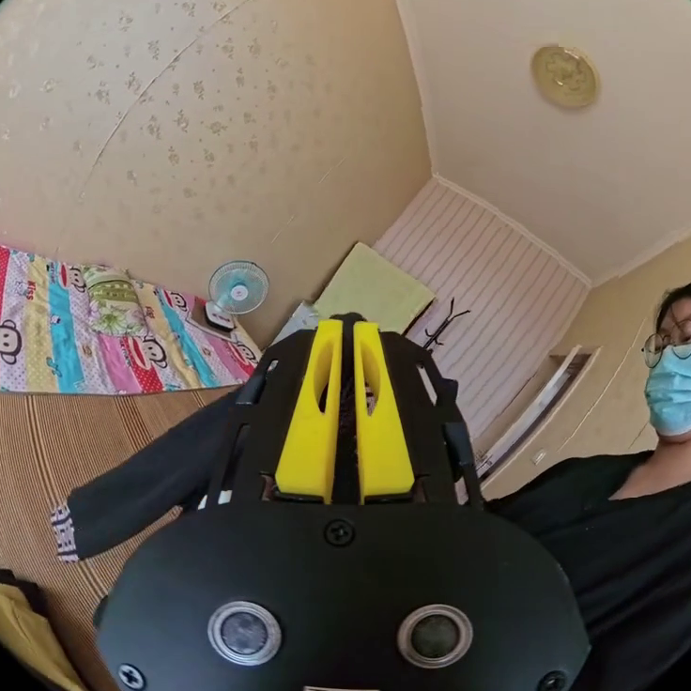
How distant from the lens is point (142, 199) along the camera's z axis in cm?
93.1

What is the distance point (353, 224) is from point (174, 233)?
170.8cm

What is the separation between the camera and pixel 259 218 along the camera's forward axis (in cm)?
159.6

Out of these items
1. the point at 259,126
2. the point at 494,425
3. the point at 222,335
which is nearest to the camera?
the point at 259,126

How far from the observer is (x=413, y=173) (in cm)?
250.7

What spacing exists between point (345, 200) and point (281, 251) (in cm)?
74.1

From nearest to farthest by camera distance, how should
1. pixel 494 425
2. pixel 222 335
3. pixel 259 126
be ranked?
pixel 259 126 < pixel 222 335 < pixel 494 425

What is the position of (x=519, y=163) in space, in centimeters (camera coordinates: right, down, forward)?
(156.1, -160.0, 168.8)

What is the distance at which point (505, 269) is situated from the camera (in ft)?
8.42

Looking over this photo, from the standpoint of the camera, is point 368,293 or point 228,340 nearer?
point 228,340

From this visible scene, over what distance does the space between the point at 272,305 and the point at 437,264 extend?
6.053 ft

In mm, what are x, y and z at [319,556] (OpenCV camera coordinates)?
(-6, 44, 46)

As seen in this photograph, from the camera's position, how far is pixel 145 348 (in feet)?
3.18

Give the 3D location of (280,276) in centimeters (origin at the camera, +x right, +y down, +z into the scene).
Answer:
(-56.9, -59.0, 220.0)

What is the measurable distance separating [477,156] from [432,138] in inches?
21.49

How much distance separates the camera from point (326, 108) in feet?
4.15

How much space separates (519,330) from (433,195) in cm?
192.2

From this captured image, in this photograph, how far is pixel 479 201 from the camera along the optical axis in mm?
2673

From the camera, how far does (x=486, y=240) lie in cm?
264.6

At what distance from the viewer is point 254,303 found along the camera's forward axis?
162.5 cm

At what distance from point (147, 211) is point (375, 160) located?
186.0 centimetres

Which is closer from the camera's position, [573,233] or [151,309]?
[151,309]
